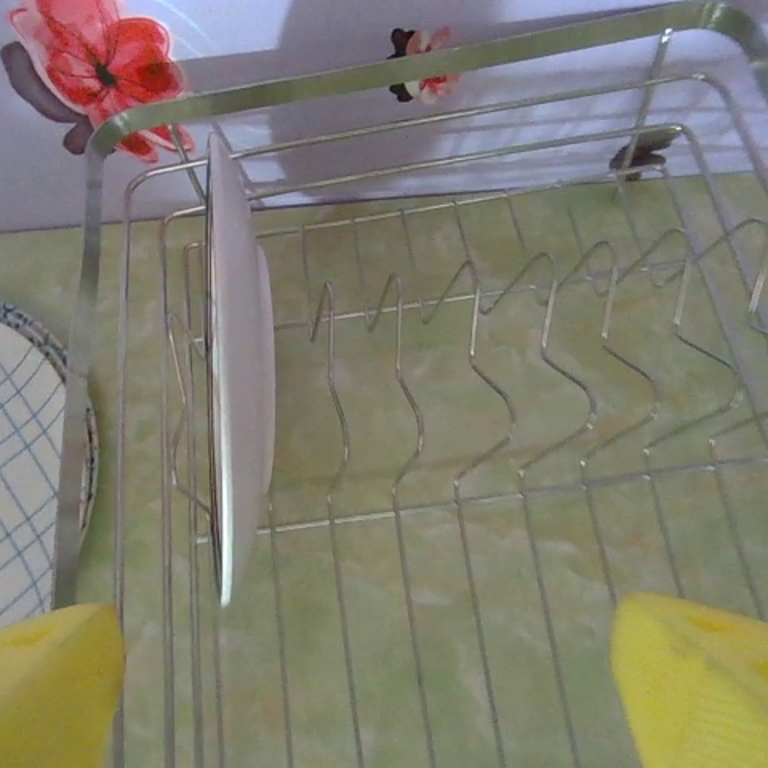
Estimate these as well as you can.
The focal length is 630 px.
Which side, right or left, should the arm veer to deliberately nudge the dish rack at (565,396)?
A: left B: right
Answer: B: right
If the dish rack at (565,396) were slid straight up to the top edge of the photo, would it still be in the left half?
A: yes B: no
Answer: B: no
